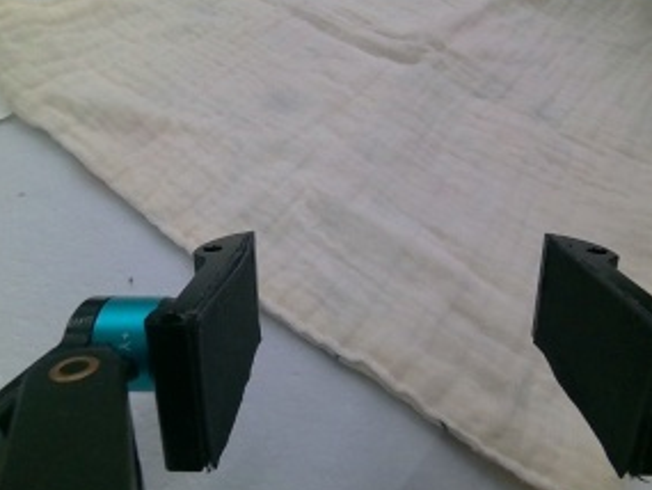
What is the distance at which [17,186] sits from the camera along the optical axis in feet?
0.606

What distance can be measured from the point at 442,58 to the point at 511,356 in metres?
0.159

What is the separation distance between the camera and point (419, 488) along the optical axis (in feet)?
0.414

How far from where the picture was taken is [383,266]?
0.167m

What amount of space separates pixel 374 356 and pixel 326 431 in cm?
2.6

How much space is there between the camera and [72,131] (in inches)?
8.01

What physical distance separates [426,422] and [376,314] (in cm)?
3.6

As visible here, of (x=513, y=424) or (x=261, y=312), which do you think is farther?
(x=261, y=312)

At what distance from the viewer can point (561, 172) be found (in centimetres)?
19.7

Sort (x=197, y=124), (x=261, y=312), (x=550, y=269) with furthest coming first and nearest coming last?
1. (x=197, y=124)
2. (x=261, y=312)
3. (x=550, y=269)

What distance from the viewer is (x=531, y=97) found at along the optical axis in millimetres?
228

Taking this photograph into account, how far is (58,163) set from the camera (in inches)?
7.59

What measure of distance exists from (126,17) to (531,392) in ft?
0.833

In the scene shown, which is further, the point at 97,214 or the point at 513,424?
the point at 97,214

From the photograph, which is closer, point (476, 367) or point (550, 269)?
point (550, 269)

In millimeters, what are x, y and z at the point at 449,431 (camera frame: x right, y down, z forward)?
(34, 51, 135)

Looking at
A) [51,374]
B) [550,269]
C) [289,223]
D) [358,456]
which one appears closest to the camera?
[51,374]

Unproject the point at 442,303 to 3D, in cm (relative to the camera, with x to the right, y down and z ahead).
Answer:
(3.8, 1.9, 15.9)

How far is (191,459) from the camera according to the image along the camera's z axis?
0.074 m

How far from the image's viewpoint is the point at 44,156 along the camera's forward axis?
0.195 meters

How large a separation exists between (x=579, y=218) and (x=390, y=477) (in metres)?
0.120

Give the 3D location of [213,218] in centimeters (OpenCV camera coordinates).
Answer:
(-3.9, -0.9, 17.8)

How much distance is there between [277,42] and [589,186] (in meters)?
0.160
